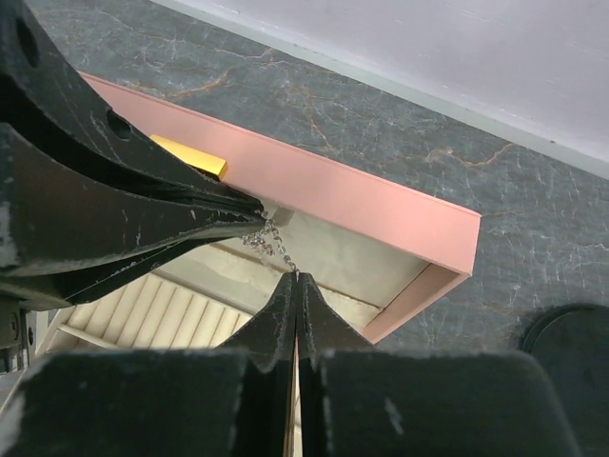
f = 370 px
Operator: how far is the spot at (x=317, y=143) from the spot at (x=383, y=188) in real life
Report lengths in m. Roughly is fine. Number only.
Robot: 0.29
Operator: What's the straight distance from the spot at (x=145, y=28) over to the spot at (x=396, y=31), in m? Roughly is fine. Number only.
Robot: 0.31
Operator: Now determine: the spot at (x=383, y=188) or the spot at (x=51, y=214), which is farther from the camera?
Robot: spot at (x=383, y=188)
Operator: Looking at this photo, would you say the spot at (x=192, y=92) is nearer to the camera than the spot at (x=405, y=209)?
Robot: No
